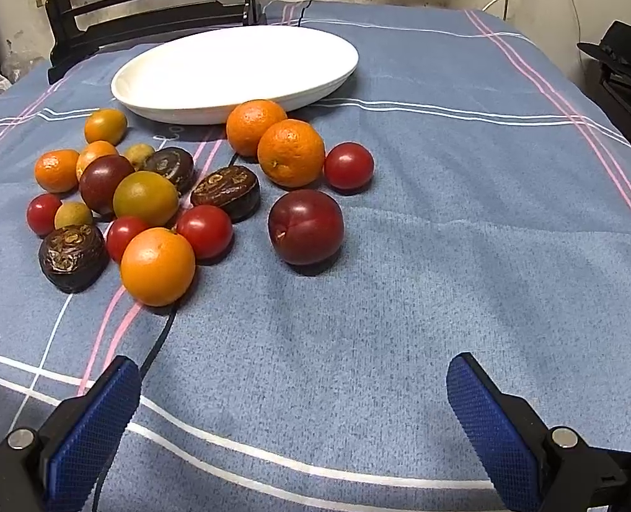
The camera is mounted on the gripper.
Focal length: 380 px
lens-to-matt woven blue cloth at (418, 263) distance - 0.200 m
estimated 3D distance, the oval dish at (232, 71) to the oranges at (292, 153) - 0.232 m
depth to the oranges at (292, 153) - 0.224 m
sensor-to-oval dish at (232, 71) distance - 0.386 m
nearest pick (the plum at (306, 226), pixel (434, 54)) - the plum at (306, 226)
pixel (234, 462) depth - 0.132 m
